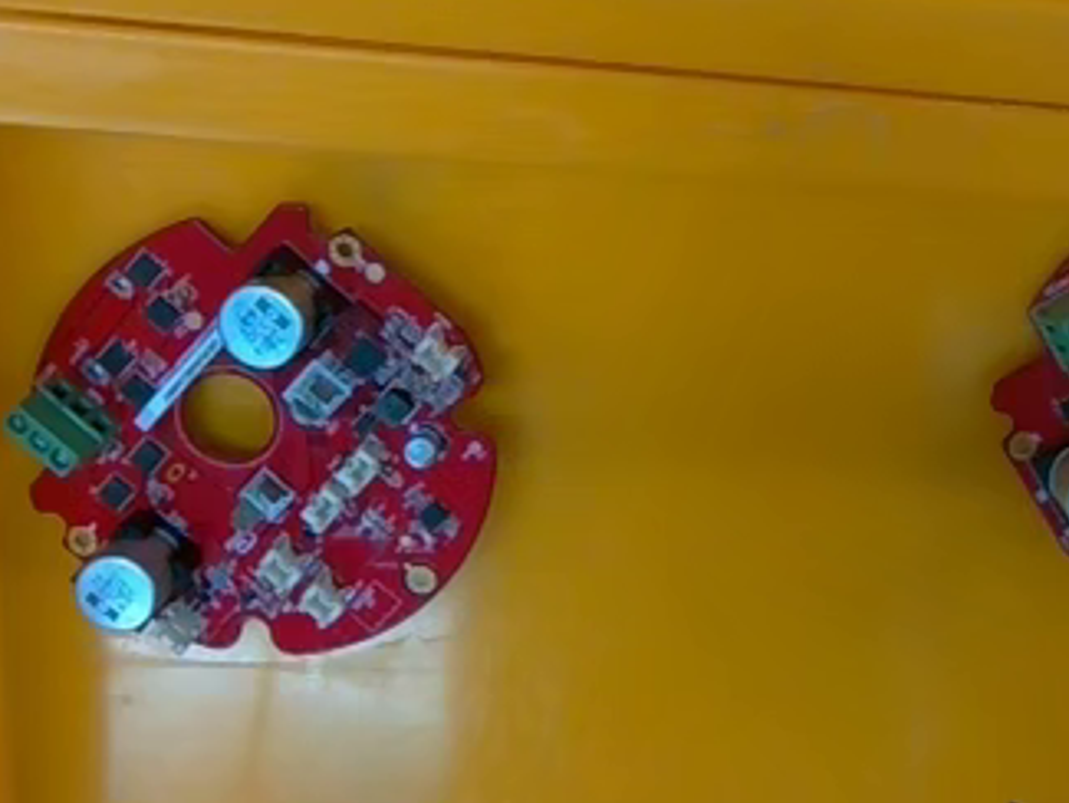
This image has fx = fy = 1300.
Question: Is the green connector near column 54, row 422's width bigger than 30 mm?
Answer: No

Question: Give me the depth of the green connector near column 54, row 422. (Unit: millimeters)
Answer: 243 mm

